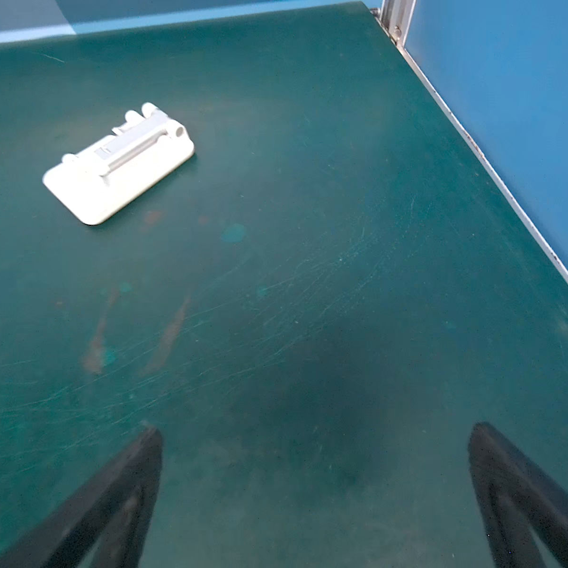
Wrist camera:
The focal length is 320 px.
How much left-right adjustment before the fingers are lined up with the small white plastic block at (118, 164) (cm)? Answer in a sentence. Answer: I need to move sideways to line up with the small white plastic block at (118, 164), and the move is 15 centimetres left.
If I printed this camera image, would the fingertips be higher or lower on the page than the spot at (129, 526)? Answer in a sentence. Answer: The fingertips are higher in the camera image.
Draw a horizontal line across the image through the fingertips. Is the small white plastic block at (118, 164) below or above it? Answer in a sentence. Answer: The small white plastic block at (118, 164) appears above the fingertips in the image.
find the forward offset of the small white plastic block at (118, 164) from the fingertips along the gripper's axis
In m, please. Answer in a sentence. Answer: Looking down the gripper's axis, the fingertips are behind the small white plastic block at (118, 164) by 0.20 metres.
